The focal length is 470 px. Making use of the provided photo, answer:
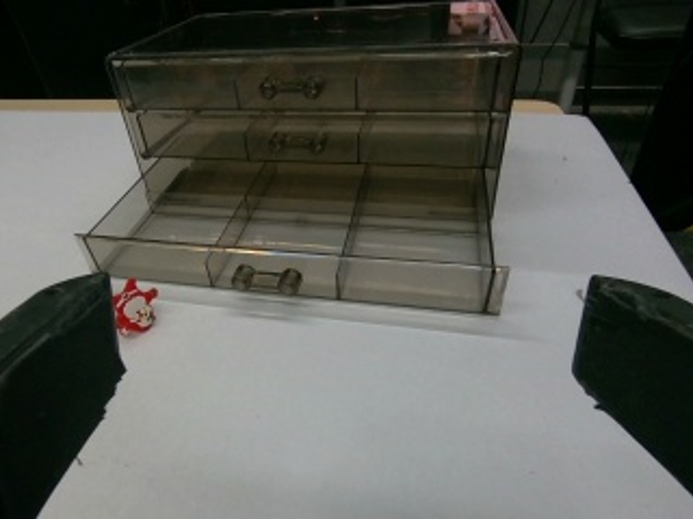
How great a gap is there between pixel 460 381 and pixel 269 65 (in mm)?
190

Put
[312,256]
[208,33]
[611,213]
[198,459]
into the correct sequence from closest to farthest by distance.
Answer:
[198,459], [312,256], [611,213], [208,33]

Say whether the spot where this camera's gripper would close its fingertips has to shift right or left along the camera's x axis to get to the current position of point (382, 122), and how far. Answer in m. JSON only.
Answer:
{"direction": "right", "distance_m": 0.021}

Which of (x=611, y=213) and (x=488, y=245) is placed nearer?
(x=488, y=245)

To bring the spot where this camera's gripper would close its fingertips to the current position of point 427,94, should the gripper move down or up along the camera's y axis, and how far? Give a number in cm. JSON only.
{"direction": "up", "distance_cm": 9.4}

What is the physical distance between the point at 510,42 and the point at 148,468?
0.249 metres

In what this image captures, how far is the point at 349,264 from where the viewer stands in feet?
0.743

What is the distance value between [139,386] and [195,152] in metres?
0.159

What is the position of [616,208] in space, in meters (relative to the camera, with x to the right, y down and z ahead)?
(0.167, -0.032, 0.309)

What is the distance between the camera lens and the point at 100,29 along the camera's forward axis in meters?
1.225

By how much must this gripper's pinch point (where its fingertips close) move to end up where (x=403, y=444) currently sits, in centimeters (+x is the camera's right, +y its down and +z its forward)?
(2.3, 6.5, 7.0)

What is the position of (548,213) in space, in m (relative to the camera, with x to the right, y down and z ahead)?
(0.126, -0.029, 0.308)

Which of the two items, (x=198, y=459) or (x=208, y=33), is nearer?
(x=198, y=459)

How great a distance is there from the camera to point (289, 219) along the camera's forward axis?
0.306m

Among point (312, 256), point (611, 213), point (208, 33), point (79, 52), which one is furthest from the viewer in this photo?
point (79, 52)

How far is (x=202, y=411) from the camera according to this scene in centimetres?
19.4

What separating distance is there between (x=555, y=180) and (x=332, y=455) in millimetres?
254

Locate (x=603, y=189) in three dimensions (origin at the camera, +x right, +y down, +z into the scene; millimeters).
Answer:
(169, -47, 328)

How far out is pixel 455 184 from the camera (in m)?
0.331

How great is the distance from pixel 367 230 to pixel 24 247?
227 mm

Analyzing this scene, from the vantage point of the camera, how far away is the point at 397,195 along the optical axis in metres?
0.324

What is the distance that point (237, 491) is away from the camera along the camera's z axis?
167 mm

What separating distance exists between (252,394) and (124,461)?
5.6 centimetres

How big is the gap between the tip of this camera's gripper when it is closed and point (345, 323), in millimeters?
124

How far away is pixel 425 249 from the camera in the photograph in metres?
0.277

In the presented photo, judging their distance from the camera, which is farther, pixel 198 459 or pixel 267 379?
pixel 267 379

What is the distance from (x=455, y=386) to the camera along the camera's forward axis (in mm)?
205
